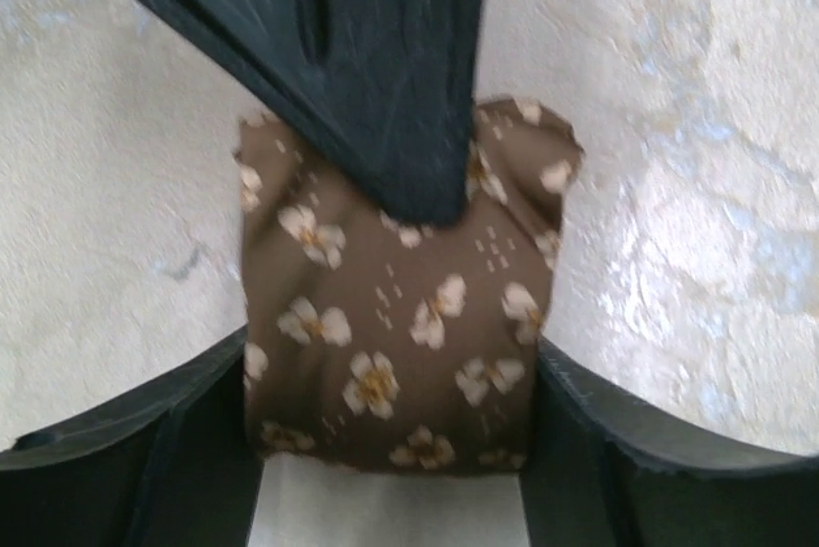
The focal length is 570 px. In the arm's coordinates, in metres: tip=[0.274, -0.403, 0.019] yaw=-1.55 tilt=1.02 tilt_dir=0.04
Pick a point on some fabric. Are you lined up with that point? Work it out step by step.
Fabric: at (398, 308)
Going straight down, the gripper lands at: (391, 328)
Offset right in the image ≈ 0.006 m
Offset up in the image ≈ 0.002 m
Image right, in the arm's axes = (cos(yaw), sin(yaw)) = (cos(-1.55), sin(-1.55)) = (0.021, -1.000)
Image up, in the arm's axes = (-sin(yaw), cos(yaw)) = (1.000, 0.021)
Move = offset right × image right + offset up × image up = 0.006 × (0.021, -1.000) + 0.002 × (1.000, 0.021) = (0.002, -0.006) m
New position = tip + move = (0.274, -0.403) + (0.002, -0.006) = (0.276, -0.409) m
Length of the move = √(0.002² + (-0.006)²) = 0.006 m
Lined up (within 0.02 m)? 0.006 < 0.02, so yes
